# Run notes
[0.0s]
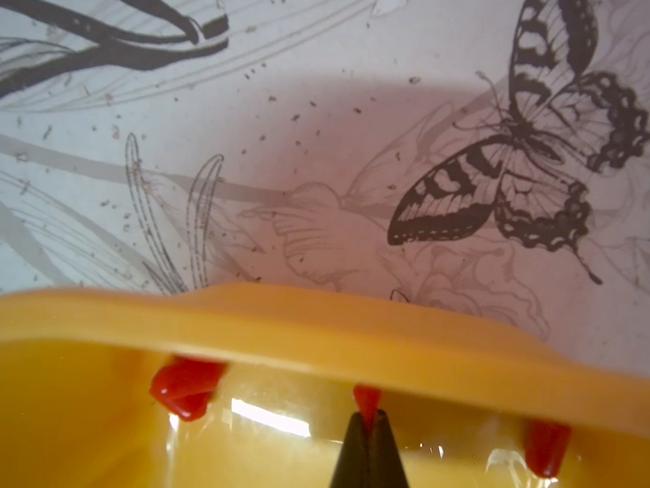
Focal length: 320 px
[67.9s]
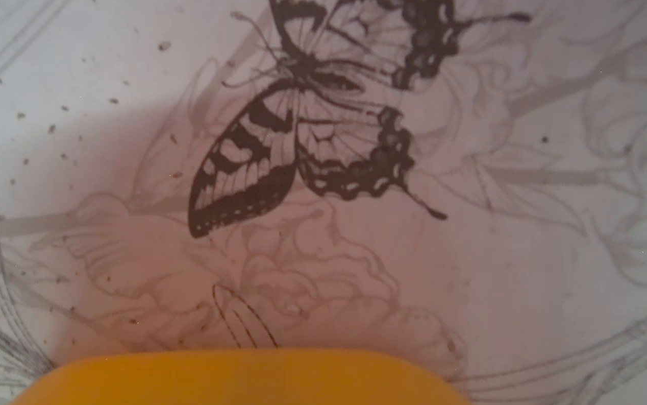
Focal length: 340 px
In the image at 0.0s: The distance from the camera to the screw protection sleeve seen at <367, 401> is 9.4 centimetres.
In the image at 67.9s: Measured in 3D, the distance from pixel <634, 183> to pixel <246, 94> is 9.6 centimetres.
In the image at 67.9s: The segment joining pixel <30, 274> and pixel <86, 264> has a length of 1.9 centimetres.
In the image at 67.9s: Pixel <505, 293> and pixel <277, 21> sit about 8.7 centimetres from each other.
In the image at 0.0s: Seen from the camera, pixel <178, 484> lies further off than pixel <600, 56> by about 3.7 centimetres.
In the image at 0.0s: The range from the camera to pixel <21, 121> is 12.4 centimetres.
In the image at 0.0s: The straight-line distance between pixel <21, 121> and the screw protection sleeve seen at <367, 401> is 14.5 centimetres.
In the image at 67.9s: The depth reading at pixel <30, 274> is 9.0 centimetres.
